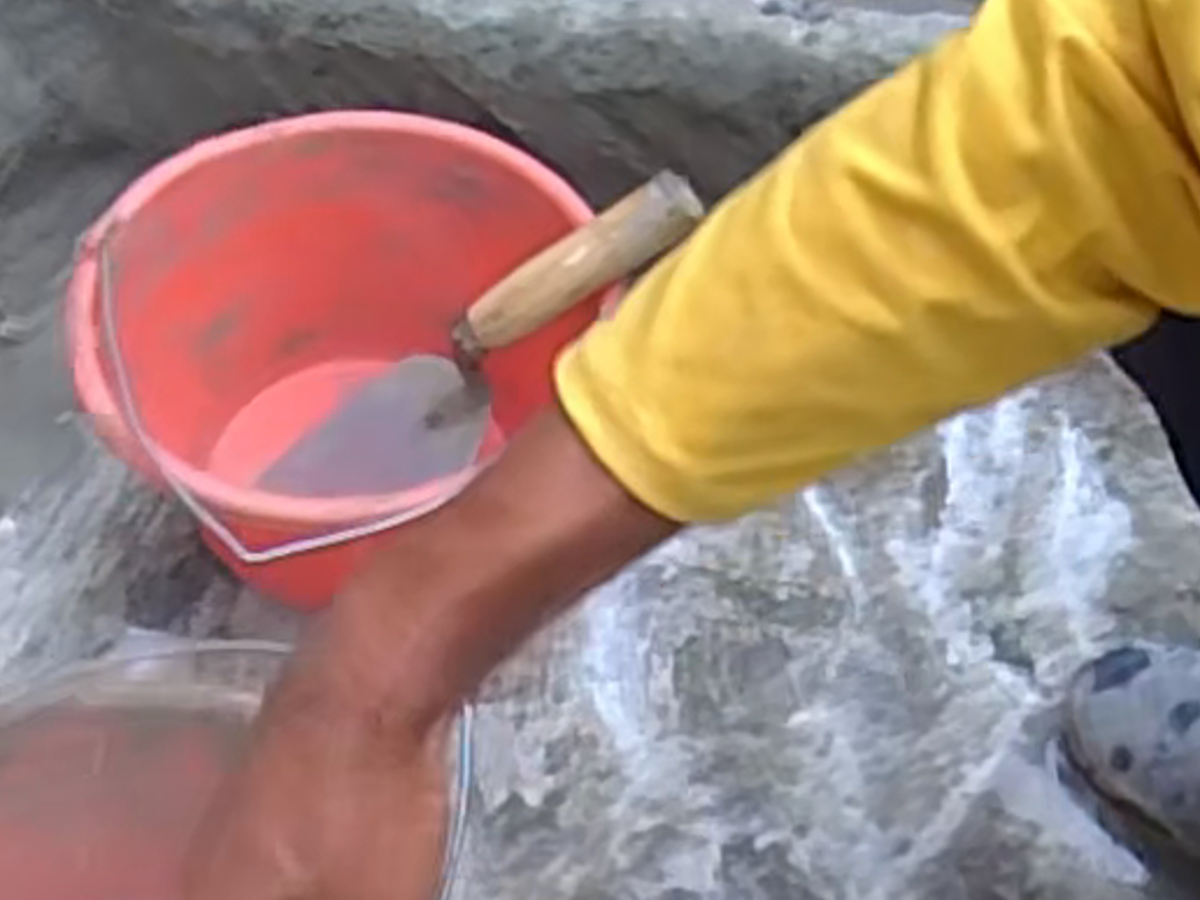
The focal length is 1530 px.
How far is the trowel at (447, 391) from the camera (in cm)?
76.1
